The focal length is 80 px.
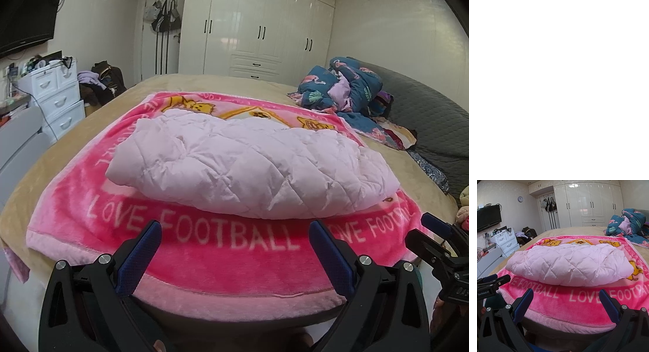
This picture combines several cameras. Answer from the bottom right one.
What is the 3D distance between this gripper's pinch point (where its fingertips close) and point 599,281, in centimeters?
16.5

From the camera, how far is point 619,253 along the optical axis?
0.262 metres

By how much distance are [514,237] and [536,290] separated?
5.749 ft

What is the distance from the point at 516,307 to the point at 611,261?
0.958 feet

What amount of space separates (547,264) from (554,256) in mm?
43

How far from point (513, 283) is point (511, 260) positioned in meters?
0.127

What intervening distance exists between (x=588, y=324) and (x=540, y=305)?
0.592ft

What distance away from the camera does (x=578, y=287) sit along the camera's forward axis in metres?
0.307

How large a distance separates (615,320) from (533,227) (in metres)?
3.376

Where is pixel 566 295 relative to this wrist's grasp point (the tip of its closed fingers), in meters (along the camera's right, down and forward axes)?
(0.007, 0.070, 0.158)

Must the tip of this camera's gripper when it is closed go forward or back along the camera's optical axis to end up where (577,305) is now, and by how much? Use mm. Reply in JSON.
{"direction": "forward", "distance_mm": 118}

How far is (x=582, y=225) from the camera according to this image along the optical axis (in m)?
2.508

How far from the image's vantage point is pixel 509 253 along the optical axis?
1.426m

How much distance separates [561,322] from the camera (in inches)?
8.36

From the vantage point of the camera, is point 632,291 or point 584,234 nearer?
point 632,291

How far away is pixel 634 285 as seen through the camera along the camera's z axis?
0.224 meters

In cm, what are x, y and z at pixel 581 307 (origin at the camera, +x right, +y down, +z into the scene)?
(5.8, 13.7, 23.6)

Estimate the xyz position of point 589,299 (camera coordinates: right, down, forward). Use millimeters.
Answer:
(92, 117, 253)

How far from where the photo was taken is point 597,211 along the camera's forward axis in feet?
6.819

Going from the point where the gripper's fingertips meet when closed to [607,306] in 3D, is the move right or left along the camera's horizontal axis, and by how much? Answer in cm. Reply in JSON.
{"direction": "right", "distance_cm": 5.0}

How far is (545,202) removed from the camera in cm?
259.9

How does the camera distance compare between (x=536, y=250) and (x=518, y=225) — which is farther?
(x=518, y=225)

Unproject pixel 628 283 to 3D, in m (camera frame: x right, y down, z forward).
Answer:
(0.272, 0.073, 0.251)

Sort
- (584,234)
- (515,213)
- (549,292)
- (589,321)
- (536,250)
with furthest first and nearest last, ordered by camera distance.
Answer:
(515,213)
(584,234)
(536,250)
(549,292)
(589,321)

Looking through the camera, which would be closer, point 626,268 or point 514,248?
point 626,268

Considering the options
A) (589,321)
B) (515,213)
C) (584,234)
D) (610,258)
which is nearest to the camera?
(589,321)

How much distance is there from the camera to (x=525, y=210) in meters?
2.170
